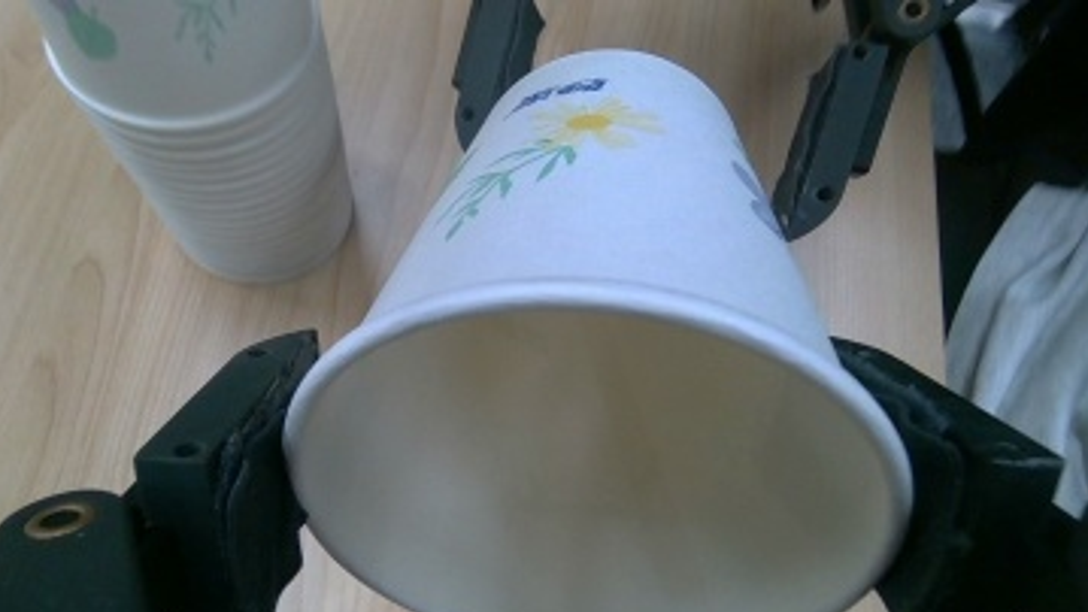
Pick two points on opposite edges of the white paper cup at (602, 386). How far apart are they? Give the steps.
True size ≈ 6.5 cm
Edges: (319, 536), (802, 281)
Apparent size = √((802 - 319)² + (536 - 281)²) = 546 px
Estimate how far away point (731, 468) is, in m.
0.09
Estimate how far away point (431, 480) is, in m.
0.10
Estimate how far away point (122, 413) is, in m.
0.24
